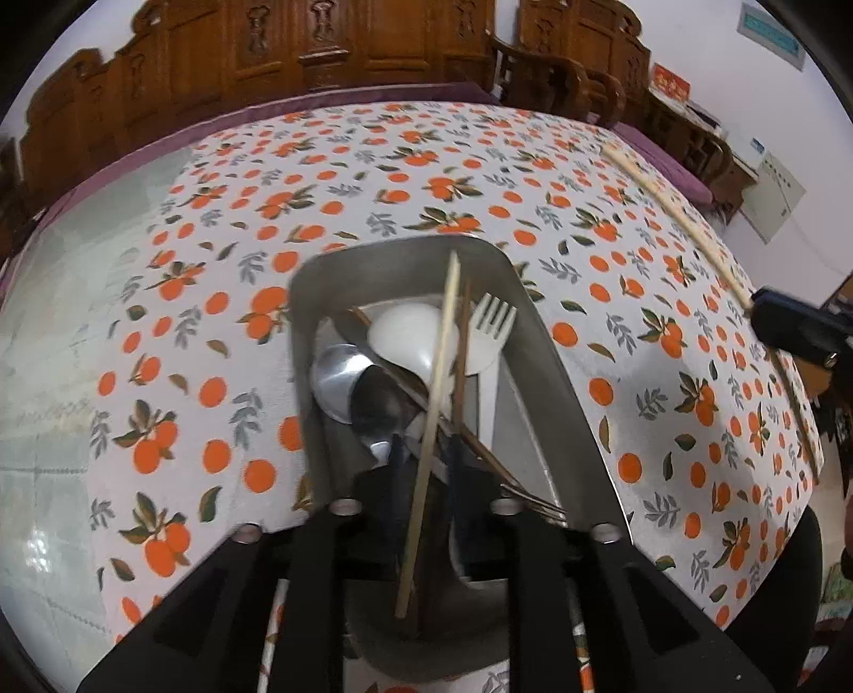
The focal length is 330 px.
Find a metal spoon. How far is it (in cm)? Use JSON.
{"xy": [341, 379], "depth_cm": 16.4}
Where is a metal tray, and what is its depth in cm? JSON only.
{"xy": [373, 256], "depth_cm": 18.1}
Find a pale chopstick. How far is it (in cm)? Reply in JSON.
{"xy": [437, 384], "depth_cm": 16.1}
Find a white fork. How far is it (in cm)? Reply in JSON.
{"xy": [493, 325], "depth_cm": 19.0}
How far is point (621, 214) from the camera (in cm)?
32.4
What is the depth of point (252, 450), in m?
0.165
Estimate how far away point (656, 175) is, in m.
0.440
